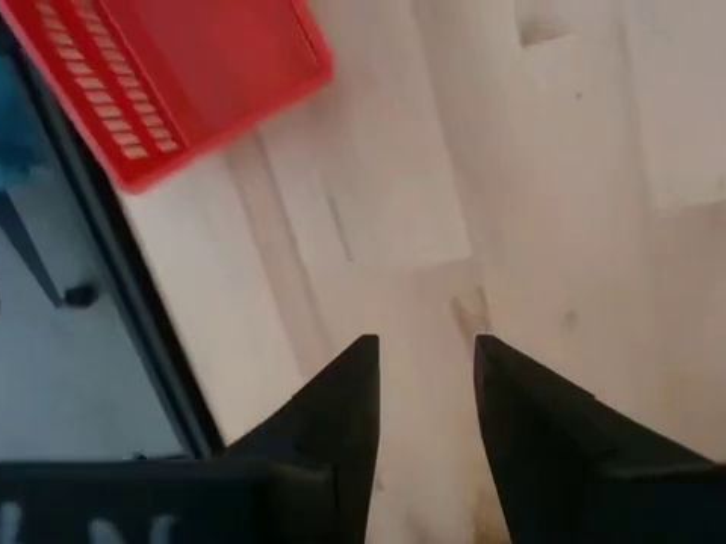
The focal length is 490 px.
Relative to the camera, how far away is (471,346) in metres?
0.29

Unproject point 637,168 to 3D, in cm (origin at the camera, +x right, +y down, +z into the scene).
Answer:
(14.4, -5.4, 24.7)

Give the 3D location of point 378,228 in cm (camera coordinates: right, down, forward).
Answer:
(0.9, -2.4, 27.6)

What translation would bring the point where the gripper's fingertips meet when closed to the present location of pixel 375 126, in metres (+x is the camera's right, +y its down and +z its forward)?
(-0.009, -0.096, 0.150)

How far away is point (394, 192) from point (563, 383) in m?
0.20

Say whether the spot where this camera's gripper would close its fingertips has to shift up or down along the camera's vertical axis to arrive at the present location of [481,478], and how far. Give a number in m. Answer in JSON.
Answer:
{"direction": "down", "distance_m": 0.118}

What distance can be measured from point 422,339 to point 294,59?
0.562 ft

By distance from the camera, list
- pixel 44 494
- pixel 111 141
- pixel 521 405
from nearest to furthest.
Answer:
pixel 44 494, pixel 521 405, pixel 111 141

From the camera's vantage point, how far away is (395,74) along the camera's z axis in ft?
0.82

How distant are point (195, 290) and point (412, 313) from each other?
13.3 cm

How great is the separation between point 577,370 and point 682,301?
2.78 inches

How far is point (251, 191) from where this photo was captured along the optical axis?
27.9cm

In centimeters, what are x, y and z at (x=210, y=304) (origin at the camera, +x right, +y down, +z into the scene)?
(-9.3, 2.0, 30.5)

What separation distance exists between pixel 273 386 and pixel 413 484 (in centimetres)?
11.6

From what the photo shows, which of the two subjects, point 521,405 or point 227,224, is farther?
point 227,224

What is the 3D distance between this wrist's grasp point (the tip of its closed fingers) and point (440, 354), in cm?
19.1

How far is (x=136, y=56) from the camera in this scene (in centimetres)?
26.3

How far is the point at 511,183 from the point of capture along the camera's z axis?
0.847ft

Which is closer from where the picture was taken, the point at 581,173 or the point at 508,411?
the point at 508,411

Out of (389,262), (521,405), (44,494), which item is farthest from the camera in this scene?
(389,262)

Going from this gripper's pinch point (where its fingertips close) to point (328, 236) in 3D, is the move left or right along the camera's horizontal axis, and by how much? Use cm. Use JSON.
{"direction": "left", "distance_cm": 3.5}

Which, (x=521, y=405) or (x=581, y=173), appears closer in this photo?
(x=521, y=405)

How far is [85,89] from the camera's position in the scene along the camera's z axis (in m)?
0.23

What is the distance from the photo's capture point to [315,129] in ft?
0.87

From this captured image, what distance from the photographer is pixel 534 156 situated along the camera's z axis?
0.25 metres

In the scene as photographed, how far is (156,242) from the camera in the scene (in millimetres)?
297

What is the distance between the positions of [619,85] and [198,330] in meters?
0.28
